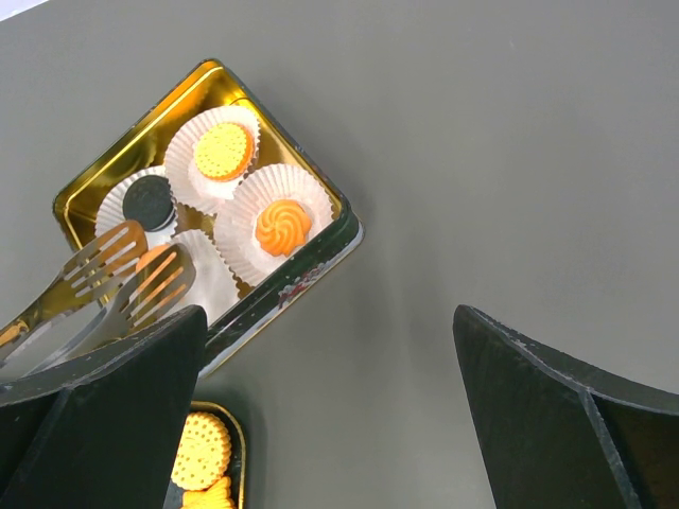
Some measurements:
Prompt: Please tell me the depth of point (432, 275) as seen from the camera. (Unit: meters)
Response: Somewhere near 0.28 m.

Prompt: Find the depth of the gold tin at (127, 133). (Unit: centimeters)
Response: Estimated at 31 cm.

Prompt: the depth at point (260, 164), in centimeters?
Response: Depth: 32 cm.

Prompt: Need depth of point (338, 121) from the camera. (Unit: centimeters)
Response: Its depth is about 32 cm.

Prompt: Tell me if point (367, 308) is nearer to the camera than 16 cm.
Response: No

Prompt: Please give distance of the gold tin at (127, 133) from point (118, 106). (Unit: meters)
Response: It's about 0.11 m.

